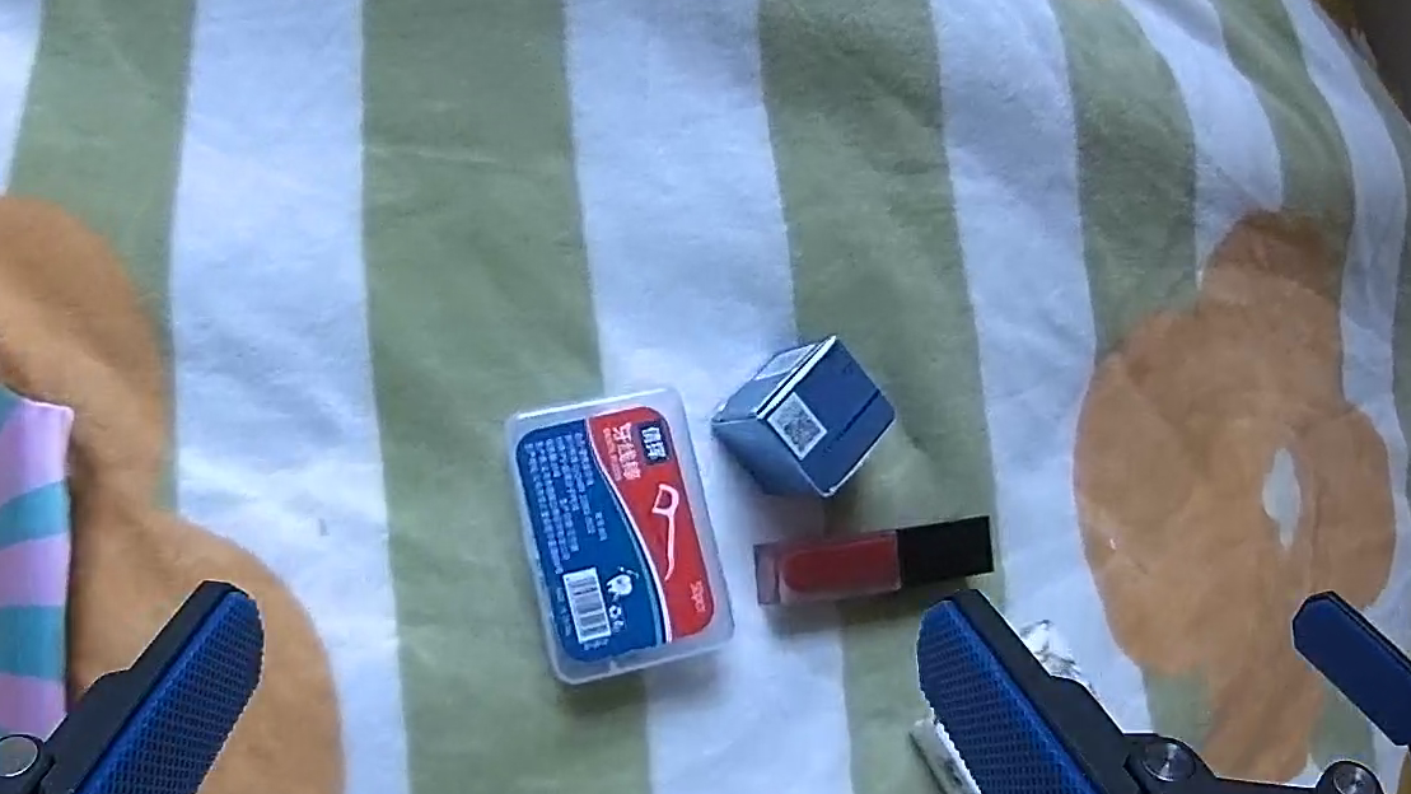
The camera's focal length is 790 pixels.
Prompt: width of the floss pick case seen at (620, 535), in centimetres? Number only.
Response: 5.0

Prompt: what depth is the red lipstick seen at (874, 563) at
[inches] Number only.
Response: 9.0

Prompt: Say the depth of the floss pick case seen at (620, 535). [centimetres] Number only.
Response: 20.7

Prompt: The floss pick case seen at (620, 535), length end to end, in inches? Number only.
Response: 3.0

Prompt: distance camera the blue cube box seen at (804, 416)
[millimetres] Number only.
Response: 217

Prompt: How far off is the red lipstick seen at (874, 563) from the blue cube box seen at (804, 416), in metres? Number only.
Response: 0.055

